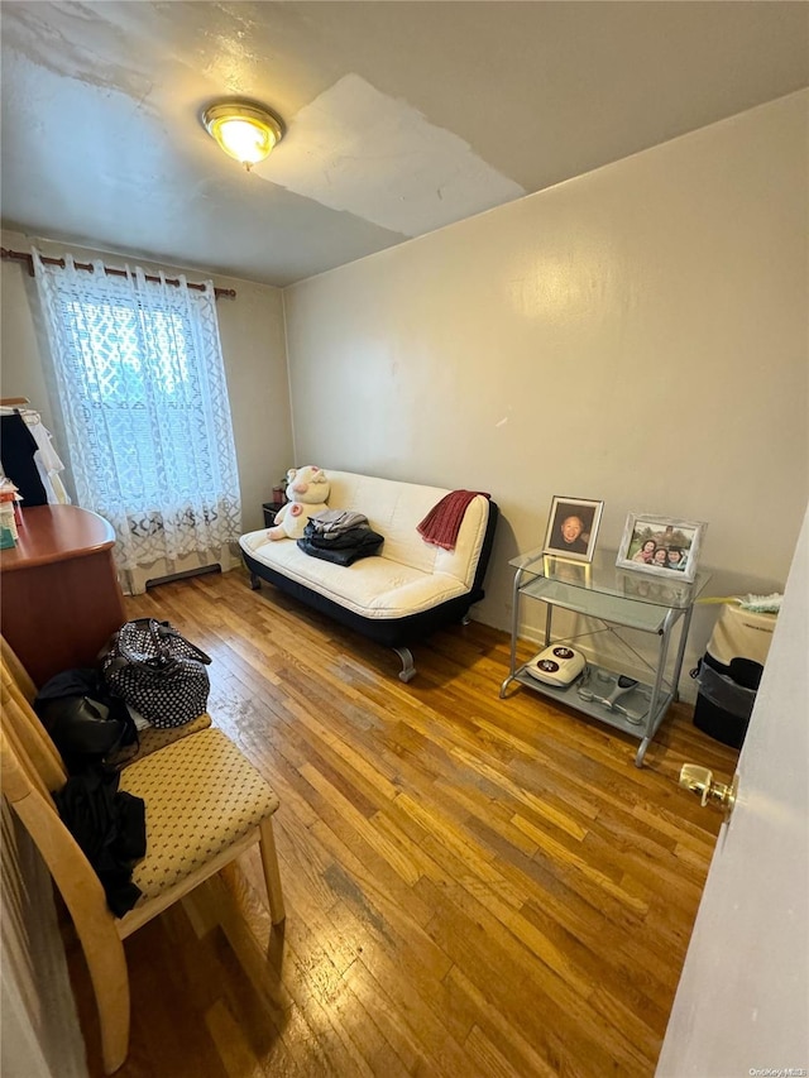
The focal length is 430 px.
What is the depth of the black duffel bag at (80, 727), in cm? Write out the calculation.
Edges: (60, 673), (113, 766)
True span ≈ 29.2 cm
Span in pixels = √((113 − 60)² + (766 − 673)²) = 107 px
Depth = focal length × true span ÷ span in pixels = 430 × 29.2 ÷ 107 = 117.3 cm
